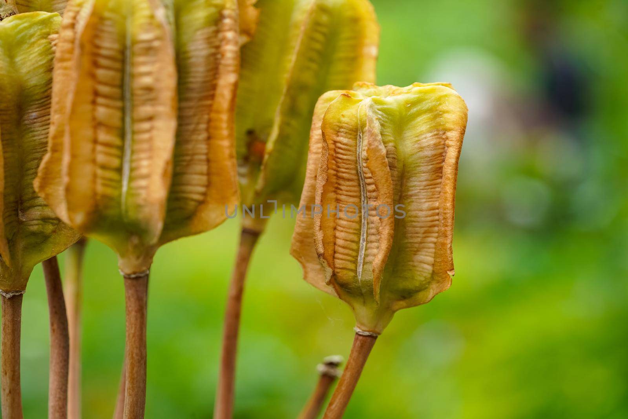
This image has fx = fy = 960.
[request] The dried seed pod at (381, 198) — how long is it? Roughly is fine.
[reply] about 58 mm
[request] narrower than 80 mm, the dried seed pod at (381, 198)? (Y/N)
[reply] Y
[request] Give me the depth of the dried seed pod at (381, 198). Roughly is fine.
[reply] about 224 mm
